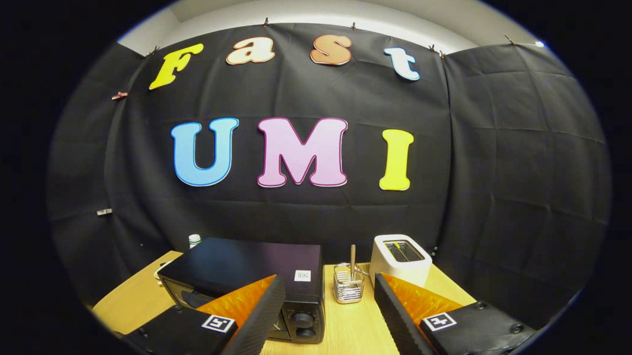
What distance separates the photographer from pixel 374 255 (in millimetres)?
541

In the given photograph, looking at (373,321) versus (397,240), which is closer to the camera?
(373,321)

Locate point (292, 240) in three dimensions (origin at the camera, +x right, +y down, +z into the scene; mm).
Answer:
(-104, 308, 798)

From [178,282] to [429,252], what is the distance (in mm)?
1128

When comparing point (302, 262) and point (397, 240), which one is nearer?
point (302, 262)

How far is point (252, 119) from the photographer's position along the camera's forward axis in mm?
787

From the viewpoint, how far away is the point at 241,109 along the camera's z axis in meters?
0.782

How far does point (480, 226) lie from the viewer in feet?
2.193

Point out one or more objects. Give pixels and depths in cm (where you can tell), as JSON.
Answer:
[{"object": "wooden table", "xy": [351, 336], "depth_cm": 27.5}, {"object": "white pop-up toaster", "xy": [399, 259], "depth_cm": 41.3}, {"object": "bottle cap", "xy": [195, 240]}, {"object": "small wire basket", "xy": [348, 285]}, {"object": "black toaster oven", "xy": [247, 271], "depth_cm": 30.6}]

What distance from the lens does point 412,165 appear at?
2.812 ft

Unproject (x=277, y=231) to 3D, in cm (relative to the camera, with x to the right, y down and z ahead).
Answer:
(-16.9, 26.0, 79.3)

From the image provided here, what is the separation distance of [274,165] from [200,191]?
0.366 m

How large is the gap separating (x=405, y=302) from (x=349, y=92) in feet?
3.073

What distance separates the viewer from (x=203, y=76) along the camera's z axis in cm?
75.4

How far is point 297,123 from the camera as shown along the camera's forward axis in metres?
0.806

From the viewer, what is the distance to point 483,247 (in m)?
0.622

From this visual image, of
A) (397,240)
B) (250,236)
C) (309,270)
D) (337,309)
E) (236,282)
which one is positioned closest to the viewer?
(236,282)

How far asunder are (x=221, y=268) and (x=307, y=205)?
521mm
